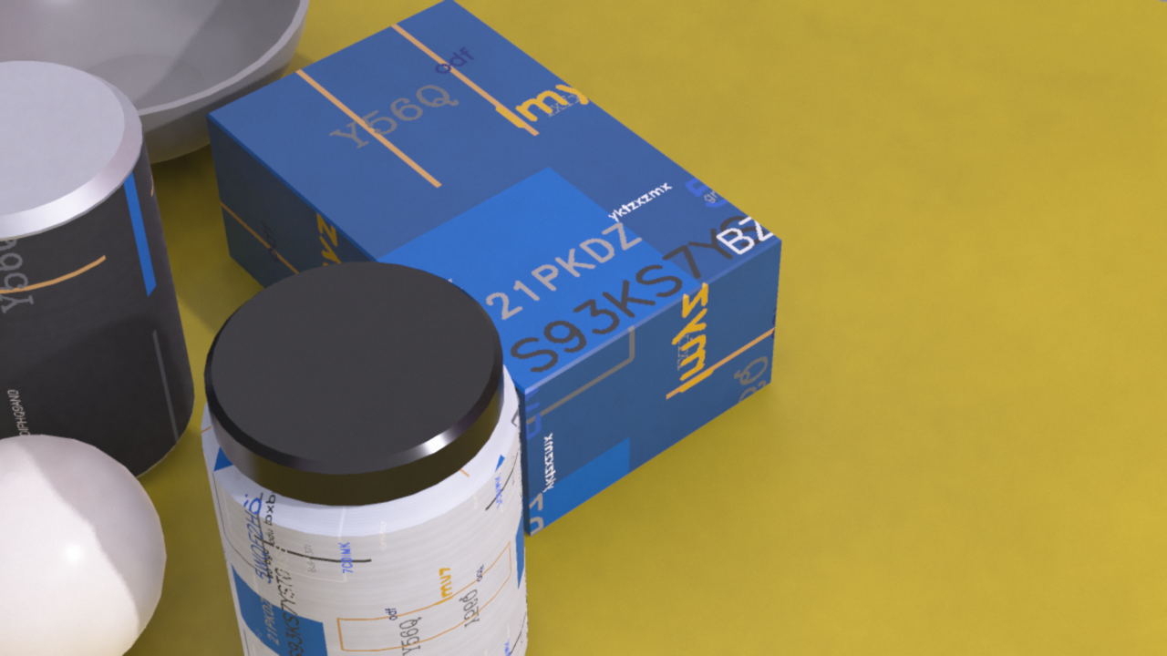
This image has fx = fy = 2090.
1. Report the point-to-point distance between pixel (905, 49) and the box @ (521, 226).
Best guess: 22.1 centimetres.
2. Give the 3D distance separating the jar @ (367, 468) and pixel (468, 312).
Just about 5.3 centimetres.
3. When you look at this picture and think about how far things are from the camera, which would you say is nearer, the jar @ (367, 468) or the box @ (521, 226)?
Should be the jar.
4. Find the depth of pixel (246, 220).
Approximately 65.6 centimetres.
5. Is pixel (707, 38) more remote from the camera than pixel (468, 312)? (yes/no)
Yes
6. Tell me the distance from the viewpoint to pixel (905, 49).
About 76.1 centimetres.
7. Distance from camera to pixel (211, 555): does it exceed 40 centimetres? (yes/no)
Yes
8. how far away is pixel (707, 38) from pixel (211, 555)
Around 28.7 centimetres.
